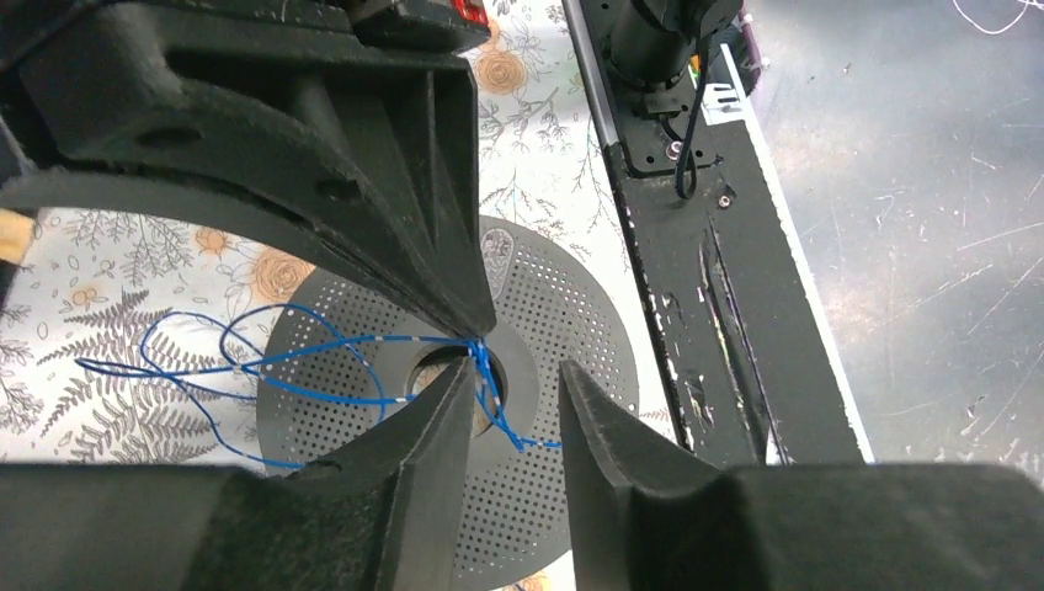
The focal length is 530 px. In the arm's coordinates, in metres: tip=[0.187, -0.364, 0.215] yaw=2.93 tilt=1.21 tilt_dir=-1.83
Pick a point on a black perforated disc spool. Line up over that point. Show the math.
Black perforated disc spool: at (559, 323)
Where the gripper would land: (490, 422)
Gap right in the picture ≈ 0.037 m
Gap up in the picture ≈ 0.054 m
Picture right, in the arm's axes = (cos(yaw), sin(yaw)) = (cos(2.93), sin(2.93)) = (-0.978, 0.210)
Picture up, in the arm's axes = (-sin(yaw), cos(yaw)) = (-0.210, -0.978)
Move = gap right · picture right + gap up · picture up = 0.037 · (-0.978, 0.210) + 0.054 · (-0.210, -0.978) = (-0.048, -0.045) m
Target = tip + move = (0.187, -0.364) + (-0.048, -0.045) = (0.139, -0.409) m
Length of the move = √((-0.048)² + (-0.045)²) = 0.066 m
Lined up before moving (within 0.02 m)? 0.066 ≥ 0.02, so no
